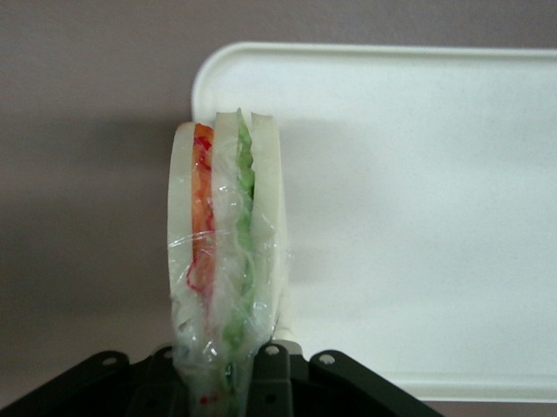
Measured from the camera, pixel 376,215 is 9.3 inches away.
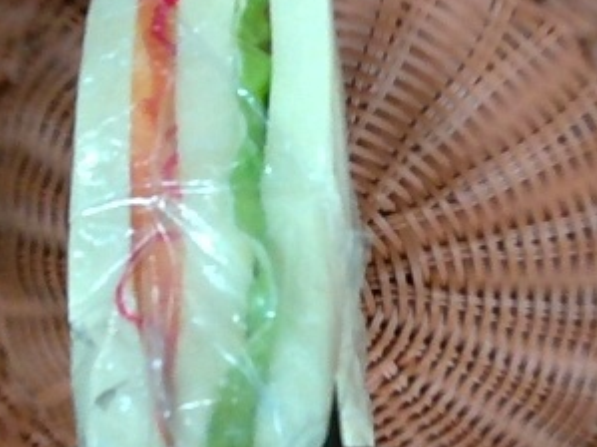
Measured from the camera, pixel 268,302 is 4.8 inches away.
